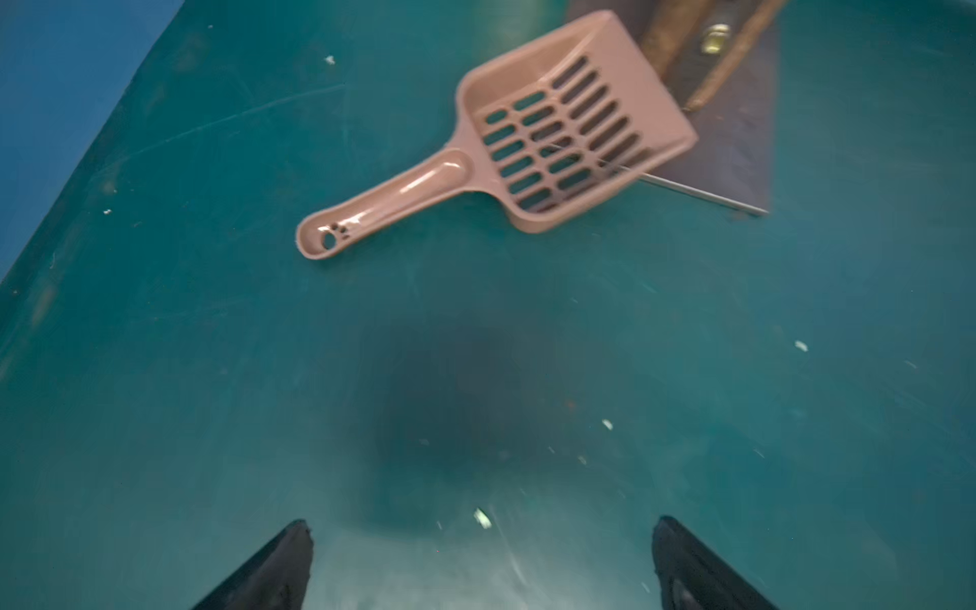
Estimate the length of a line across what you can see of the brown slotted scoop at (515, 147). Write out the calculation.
Real size ≈ 19.7 cm
Opposite edges: (312, 258), (654, 72)
Apparent size = √((654 - 312)² + (258 - 72)²) = 389 px
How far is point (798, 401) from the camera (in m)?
0.181
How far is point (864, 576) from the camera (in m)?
0.164
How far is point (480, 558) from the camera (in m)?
0.152
